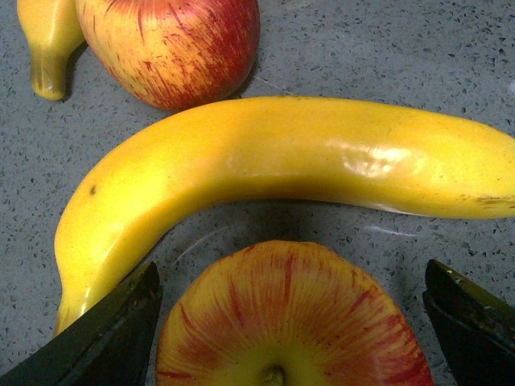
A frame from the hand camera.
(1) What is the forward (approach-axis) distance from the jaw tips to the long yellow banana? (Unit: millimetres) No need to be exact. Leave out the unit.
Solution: 23
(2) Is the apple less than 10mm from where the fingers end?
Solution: No
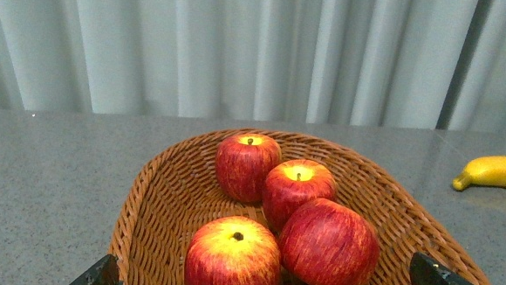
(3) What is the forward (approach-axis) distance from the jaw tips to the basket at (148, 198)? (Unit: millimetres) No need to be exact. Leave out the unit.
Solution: 175
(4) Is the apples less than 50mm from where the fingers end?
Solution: No
